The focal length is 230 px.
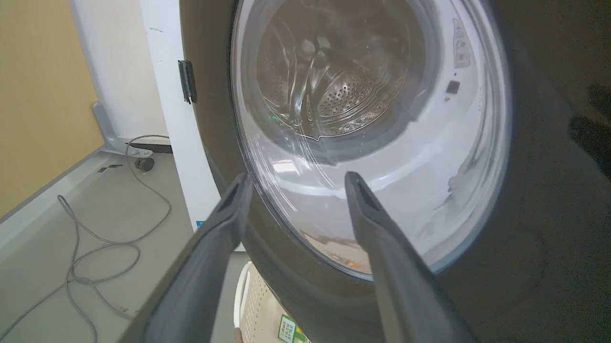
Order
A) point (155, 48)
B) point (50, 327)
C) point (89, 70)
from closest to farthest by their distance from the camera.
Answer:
point (155, 48) < point (50, 327) < point (89, 70)

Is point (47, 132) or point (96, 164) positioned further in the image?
point (96, 164)

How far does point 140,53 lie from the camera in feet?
2.62

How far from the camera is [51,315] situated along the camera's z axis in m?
0.47

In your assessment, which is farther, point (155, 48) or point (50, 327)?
point (50, 327)

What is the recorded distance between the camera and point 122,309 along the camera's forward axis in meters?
0.50

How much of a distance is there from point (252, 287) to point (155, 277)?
29.0cm

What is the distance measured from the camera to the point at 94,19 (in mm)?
731

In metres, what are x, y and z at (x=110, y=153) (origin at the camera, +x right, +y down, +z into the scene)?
(-0.799, -0.054, 0.953)

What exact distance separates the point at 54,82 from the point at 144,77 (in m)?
0.26

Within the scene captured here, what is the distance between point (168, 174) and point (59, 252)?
0.40m

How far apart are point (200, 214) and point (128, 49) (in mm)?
688

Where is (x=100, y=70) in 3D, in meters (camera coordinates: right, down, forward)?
(-0.736, -0.350, 0.825)

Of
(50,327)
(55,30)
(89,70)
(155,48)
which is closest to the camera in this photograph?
(155,48)

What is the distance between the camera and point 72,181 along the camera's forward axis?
804mm

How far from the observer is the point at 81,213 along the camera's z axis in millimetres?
724

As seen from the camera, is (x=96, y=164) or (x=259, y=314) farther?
(x=96, y=164)

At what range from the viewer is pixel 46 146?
2.263ft

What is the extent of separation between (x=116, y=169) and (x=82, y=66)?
0.39 meters

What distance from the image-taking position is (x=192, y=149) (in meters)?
0.44

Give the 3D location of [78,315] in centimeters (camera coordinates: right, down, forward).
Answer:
(-48.8, 32.8, 48.0)

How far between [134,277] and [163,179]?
405 millimetres

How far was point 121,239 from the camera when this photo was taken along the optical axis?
2.146 ft
